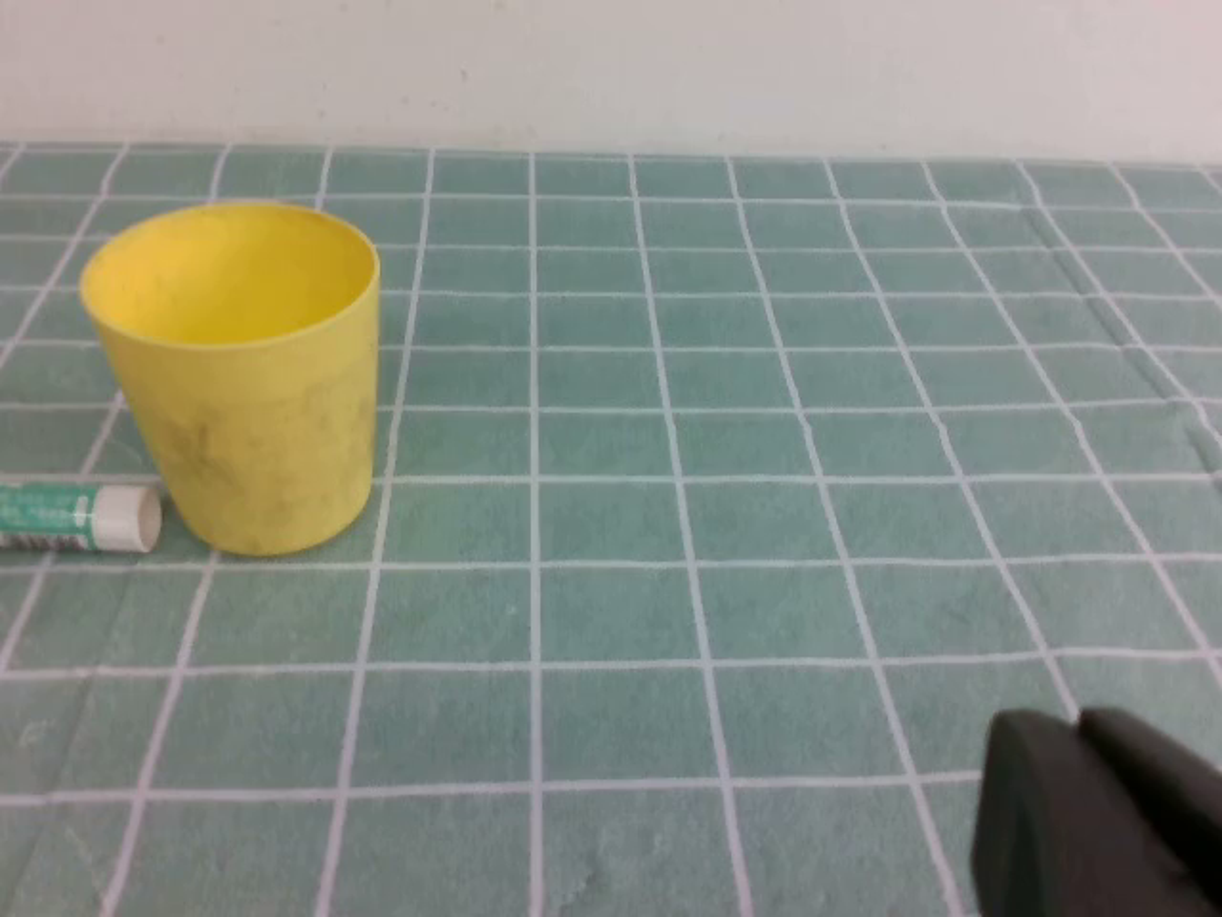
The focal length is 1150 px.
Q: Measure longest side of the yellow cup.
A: It's about 106 mm long.
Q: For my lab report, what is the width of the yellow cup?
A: I'd estimate 71 mm.
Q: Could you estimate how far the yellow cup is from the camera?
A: It's about 302 mm away.
